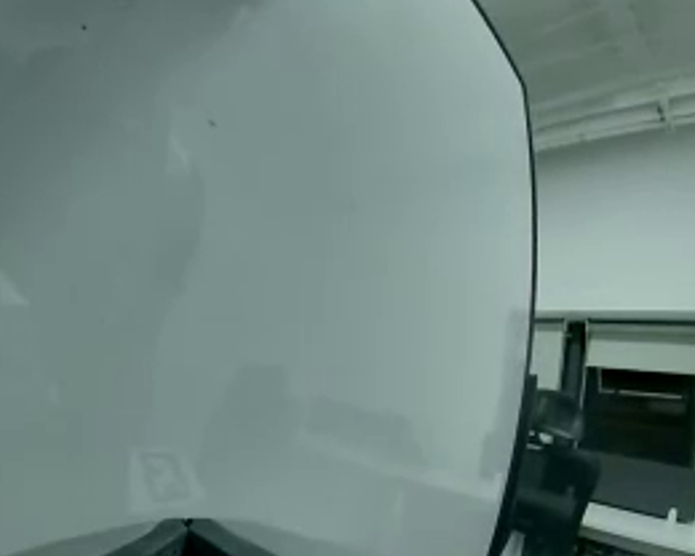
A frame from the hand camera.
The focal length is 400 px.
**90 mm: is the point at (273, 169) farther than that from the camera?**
Yes.

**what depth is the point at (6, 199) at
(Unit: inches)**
The point at (6, 199) has a depth from the camera of 4.4 in.

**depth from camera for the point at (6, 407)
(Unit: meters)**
The camera sees the point at (6, 407) at a depth of 0.103 m.

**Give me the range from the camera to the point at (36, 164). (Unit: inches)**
The point at (36, 164) is at a depth of 4.7 in.

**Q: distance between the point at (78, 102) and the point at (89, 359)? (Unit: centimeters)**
The real-world distance between the point at (78, 102) and the point at (89, 359) is approximately 10.9 cm.

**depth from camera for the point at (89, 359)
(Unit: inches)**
From where the picture was taken, the point at (89, 359) is about 5.2 in away.

